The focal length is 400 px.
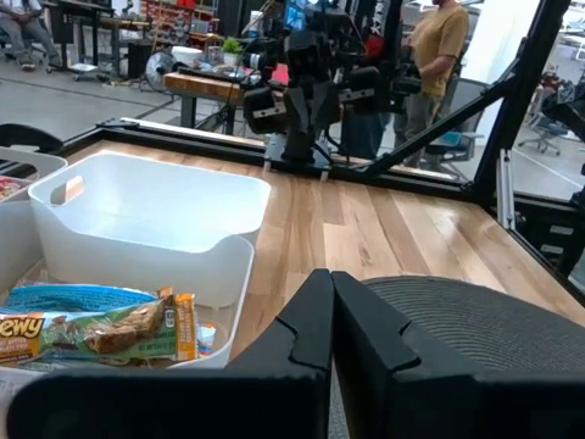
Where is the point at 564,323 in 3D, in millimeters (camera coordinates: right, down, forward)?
(301, 115, 425)

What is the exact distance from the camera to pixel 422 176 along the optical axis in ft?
2.716

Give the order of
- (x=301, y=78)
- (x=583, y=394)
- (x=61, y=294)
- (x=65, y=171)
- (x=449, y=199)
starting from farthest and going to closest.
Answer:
(x=449, y=199), (x=301, y=78), (x=65, y=171), (x=61, y=294), (x=583, y=394)

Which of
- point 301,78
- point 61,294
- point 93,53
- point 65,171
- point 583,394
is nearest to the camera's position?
point 583,394

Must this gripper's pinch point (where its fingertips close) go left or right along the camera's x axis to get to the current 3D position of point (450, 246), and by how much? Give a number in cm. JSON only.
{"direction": "right", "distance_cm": 21.8}

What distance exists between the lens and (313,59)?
527mm

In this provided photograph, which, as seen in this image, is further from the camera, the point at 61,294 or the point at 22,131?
the point at 22,131

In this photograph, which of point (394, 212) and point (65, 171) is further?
point (394, 212)

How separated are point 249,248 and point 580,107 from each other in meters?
0.895

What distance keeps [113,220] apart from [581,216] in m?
0.875

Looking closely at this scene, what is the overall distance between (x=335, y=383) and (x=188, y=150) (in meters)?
0.591

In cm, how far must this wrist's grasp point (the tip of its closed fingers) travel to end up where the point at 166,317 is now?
18.0

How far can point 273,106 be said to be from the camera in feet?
1.873

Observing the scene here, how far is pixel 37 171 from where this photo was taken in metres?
0.425

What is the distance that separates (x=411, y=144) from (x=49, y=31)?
4643mm

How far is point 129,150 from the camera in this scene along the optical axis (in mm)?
726

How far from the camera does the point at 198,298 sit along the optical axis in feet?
1.134

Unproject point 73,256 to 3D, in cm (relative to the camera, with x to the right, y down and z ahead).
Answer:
(-18.3, 3.1, 33.2)

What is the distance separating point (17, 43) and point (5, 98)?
3.971ft

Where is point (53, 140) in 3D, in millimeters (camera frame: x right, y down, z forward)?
(-355, -116, 588)

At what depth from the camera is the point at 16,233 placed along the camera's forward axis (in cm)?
32.1

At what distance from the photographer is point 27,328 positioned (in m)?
0.231

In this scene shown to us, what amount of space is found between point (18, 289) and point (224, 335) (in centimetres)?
15.8

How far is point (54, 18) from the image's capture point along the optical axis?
160.35 inches

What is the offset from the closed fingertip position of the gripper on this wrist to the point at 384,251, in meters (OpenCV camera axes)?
(0.109, 0.022, 0.408)

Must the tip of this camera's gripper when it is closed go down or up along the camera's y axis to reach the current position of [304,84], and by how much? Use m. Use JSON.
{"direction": "up", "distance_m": 0.206}

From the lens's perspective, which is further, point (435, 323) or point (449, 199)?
point (449, 199)
